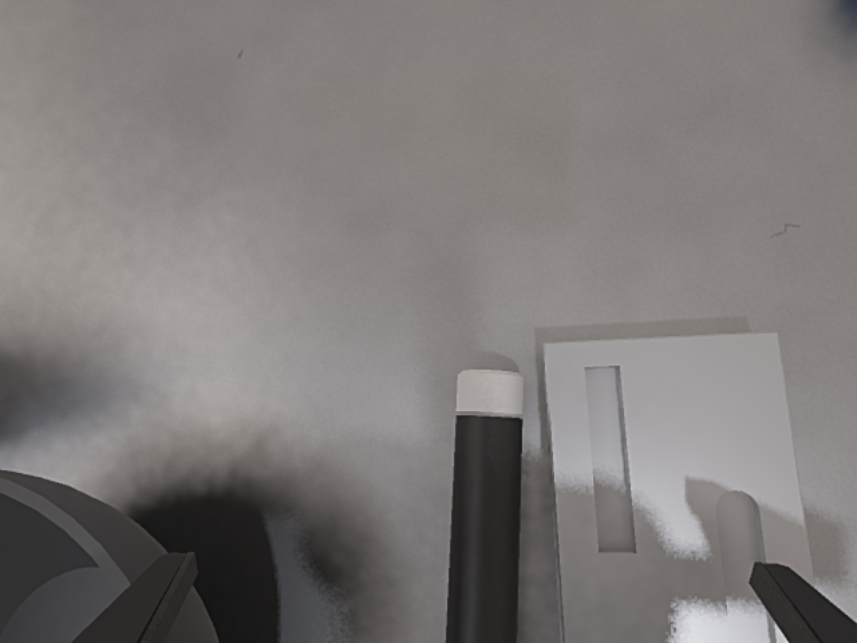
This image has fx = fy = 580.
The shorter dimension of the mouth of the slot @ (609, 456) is 0.8 cm.
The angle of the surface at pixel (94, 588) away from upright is 90°.
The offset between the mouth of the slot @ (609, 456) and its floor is 0.5 cm.
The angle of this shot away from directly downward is 15°.
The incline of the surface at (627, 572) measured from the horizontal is 0°.
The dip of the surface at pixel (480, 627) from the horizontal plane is 2°.
